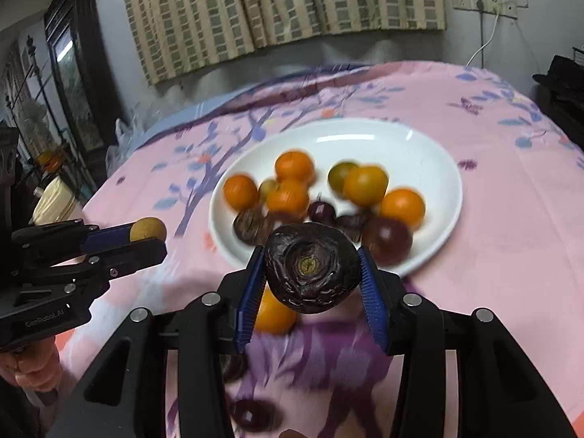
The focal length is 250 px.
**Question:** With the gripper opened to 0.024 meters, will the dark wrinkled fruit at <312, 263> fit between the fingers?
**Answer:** no

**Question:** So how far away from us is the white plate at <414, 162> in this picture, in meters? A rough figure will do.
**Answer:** Somewhere near 0.28 meters.

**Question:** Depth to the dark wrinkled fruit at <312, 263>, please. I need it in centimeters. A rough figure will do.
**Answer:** The camera is 11 centimeters from the dark wrinkled fruit at <312, 263>.

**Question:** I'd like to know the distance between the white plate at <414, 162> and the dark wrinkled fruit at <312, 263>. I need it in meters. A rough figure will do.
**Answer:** 0.22 meters or so.

